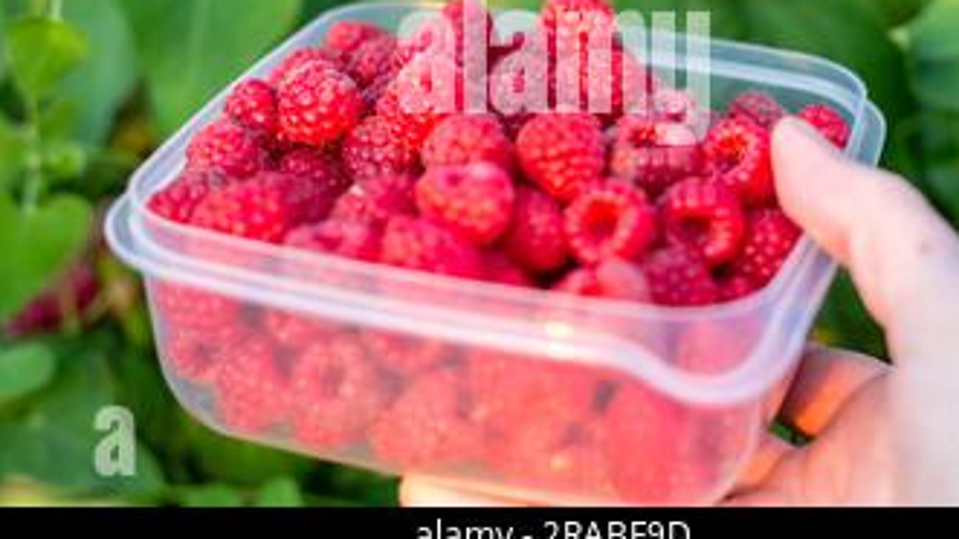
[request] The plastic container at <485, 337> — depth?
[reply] About 500mm.
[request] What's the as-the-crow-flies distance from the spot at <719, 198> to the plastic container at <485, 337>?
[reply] roughly 63mm
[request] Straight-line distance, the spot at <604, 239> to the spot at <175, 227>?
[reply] 90mm
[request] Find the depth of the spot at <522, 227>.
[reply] The spot at <522, 227> sits about 525mm away.
